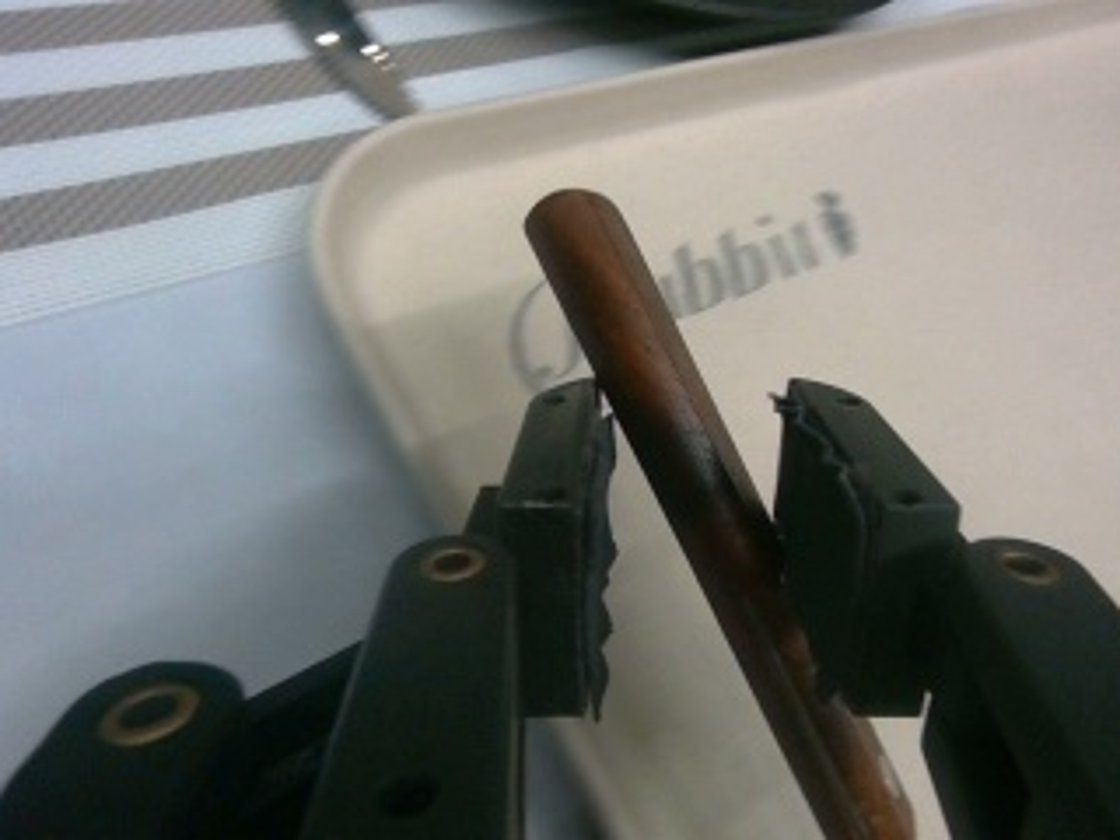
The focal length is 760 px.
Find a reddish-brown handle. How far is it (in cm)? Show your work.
Position in the image: (670, 435)
Edge pixels: (679, 541), (761, 501)
Size in the image = √((761 - 679)² + (541 - 501)²) = 91 px
Physical size ≈ 1.2 cm
Distance from the camera = focal length × physical size / size in the image = 760 × 1.2 / 91 = 10.0 cm
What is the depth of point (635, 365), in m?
0.10
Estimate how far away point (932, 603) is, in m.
0.07
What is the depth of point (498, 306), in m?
0.15
